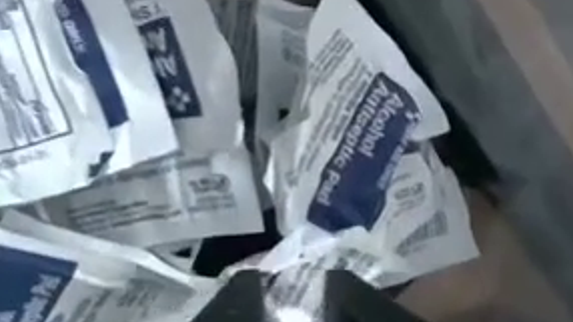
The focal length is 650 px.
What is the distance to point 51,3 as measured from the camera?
0.109 meters

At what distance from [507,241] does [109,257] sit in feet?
0.374

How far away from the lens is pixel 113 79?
0.116 m

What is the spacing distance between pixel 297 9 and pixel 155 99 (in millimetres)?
35

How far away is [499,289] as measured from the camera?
0.613 feet

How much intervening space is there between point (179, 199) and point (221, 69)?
2.7 centimetres

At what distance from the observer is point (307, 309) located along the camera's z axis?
14.6 centimetres

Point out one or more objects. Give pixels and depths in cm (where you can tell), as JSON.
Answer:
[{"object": "crumpled packet", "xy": [297, 297], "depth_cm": 14.4}, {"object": "far-edge bin", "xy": [569, 139]}]

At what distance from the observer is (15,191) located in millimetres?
112

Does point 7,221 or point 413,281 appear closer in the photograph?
point 7,221

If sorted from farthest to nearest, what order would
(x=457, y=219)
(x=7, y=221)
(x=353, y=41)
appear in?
(x=457, y=219) → (x=353, y=41) → (x=7, y=221)

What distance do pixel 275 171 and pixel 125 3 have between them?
46 mm

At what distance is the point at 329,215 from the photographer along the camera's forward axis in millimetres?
145

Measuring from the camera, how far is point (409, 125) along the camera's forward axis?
15.4cm

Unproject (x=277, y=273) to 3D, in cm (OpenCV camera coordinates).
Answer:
(-0.2, 2.4, 14.0)

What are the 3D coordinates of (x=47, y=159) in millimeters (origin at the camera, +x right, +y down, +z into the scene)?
(-43, 0, 113)

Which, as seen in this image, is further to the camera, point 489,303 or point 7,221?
point 489,303

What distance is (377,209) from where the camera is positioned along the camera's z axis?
0.150m
